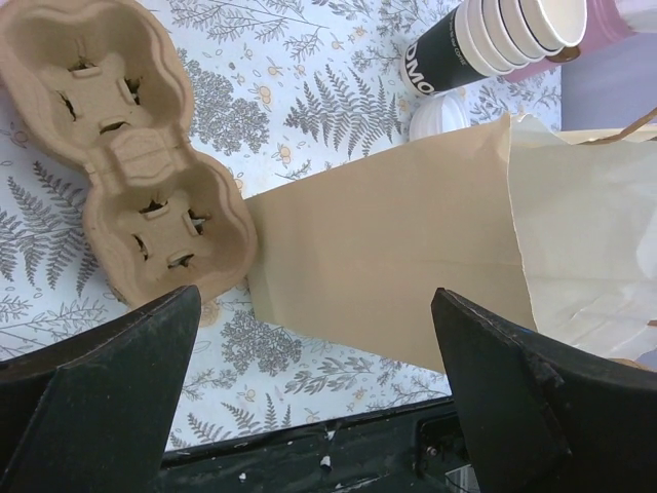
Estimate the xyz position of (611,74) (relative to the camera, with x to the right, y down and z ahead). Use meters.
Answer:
(0.483, -0.292, 0.660)

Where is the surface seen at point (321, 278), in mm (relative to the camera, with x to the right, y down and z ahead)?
(1, 19, 263)

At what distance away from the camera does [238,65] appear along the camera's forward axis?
0.37 metres

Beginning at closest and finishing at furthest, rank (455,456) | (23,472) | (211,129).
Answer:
(23,472)
(211,129)
(455,456)

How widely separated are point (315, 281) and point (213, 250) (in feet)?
0.33

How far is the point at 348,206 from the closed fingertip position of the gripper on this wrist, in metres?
0.09

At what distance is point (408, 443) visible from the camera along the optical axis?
18.63 inches

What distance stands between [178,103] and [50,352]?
0.24 meters

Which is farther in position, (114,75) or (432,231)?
(114,75)

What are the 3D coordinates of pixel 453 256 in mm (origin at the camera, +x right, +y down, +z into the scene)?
(58, 3, 174)

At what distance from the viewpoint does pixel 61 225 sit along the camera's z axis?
0.29m

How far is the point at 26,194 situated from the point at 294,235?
0.638 feet

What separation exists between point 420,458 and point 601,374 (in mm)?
473

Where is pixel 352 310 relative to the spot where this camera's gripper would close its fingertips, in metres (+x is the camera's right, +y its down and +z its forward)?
(0.021, 0.018, 0.094)

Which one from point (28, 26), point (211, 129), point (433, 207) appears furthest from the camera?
point (211, 129)

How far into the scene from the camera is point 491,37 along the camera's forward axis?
37.4 cm

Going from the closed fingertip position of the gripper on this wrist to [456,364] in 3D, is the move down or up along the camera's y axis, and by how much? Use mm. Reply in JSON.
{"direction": "down", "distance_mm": 18}

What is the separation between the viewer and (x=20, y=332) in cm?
28.0

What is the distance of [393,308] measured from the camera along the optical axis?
0.21 m

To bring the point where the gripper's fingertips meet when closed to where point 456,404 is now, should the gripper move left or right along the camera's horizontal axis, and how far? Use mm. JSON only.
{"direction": "right", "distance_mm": 44}

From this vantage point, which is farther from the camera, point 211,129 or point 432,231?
point 211,129

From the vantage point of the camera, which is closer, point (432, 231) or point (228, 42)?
point (432, 231)

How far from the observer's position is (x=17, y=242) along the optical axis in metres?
0.28

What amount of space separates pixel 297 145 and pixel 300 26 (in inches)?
4.91

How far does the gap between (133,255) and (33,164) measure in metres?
0.11

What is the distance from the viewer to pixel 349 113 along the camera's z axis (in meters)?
0.44

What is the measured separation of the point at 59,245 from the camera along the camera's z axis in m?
0.29
